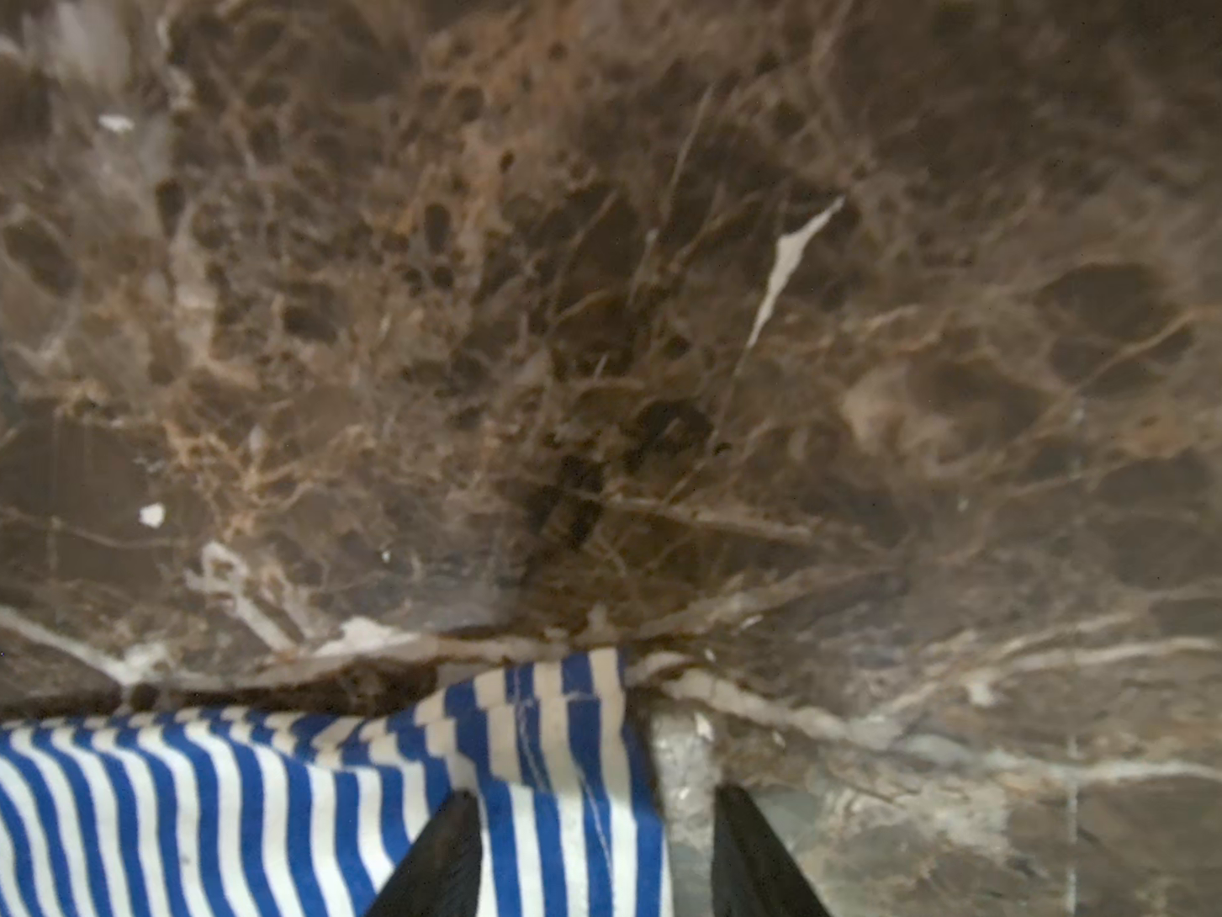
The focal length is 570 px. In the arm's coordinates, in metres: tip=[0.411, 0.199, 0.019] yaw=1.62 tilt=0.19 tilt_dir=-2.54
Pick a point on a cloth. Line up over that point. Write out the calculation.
Cloth: pixel (145, 858)
Going straight down, the gripper lands at: (600, 804)
Error right in the image: about -0.091 m
Error up in the image: about -0.022 m
Image right, in the arm's axes = (cos(yaw), sin(yaw)) = (cos(1.62), sin(1.62)) = (-0.049, 0.999)
Image up, in the arm's axes = (-sin(yaw), cos(yaw)) = (-0.999, -0.049)
Move = error right * image right + error up * image up = -0.091 * (-0.049, 0.999) + (-0.022) * (-0.999, -0.049) = (0.026, -0.090) m
New position = tip + move = (0.411, 0.199) + (0.026, -0.090) = (0.437, 0.109) m
Length of the move = sqrt(0.026^2 + (-0.090)^2) = 0.094 m
Already lined up (within 0.02 m)? 0.094 >= 0.02, so no
